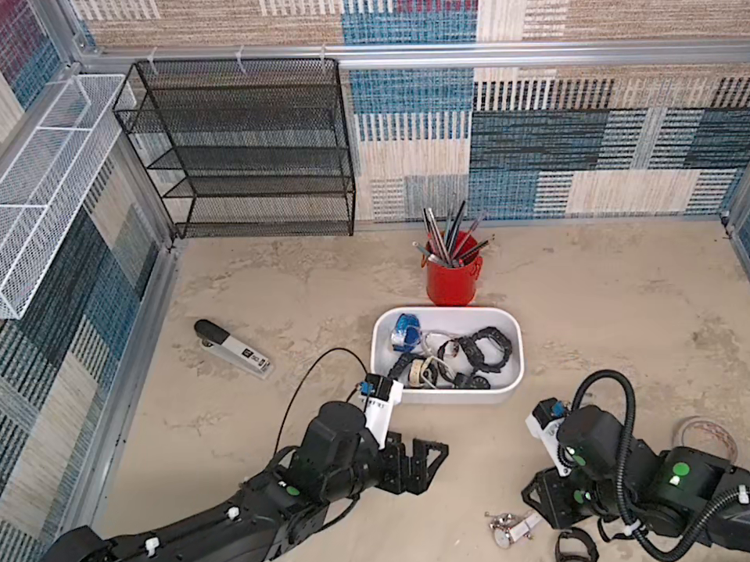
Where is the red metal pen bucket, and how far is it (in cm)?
(453, 259), 106.8 cm
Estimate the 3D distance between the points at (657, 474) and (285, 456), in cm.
41.3
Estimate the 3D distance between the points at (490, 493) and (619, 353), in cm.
34.1
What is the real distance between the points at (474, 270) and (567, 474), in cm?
42.3
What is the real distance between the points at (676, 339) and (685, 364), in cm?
5.2
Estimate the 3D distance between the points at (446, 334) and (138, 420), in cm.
52.8
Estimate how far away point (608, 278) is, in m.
1.15
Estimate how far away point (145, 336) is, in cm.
109.6
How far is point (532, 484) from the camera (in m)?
0.77
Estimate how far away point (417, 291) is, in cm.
112.8
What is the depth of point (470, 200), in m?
1.23
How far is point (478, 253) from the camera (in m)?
1.04
